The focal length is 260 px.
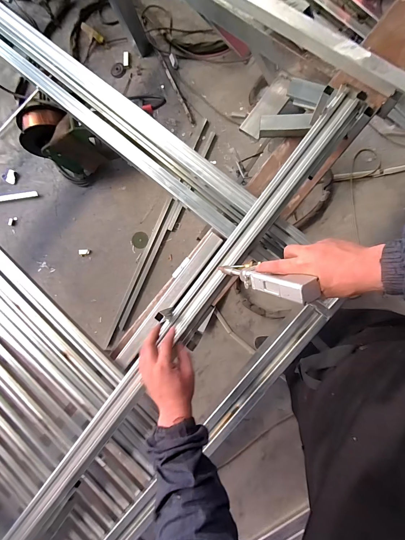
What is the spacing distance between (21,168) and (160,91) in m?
0.929

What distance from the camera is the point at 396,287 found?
0.323 m

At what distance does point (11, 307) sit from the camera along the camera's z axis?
75.6 centimetres

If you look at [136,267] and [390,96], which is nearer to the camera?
[390,96]

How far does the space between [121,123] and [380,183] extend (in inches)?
48.80

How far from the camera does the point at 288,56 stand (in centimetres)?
80.8

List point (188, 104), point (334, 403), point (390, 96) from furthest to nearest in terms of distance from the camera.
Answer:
point (188, 104) → point (390, 96) → point (334, 403)

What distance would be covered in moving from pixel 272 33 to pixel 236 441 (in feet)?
5.302

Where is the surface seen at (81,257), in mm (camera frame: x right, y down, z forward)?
(-687, -71, 1502)

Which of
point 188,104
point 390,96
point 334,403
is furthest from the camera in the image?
point 188,104

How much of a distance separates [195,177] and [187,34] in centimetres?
128.5

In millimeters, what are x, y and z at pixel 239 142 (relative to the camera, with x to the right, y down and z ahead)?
(199, -684, 1424)

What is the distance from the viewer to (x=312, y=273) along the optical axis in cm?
38.5

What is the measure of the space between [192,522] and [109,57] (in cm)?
198.4

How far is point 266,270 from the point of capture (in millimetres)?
441

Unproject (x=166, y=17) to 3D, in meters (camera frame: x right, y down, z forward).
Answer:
(-0.201, -1.402, 1.469)

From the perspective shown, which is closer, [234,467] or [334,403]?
[334,403]

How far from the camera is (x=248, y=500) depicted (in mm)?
1245

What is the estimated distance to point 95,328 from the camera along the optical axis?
145.2 cm

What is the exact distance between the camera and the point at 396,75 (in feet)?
2.108

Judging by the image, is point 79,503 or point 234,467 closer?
point 79,503

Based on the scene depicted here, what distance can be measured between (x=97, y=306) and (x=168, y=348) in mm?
1121

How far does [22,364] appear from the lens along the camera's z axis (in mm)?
756
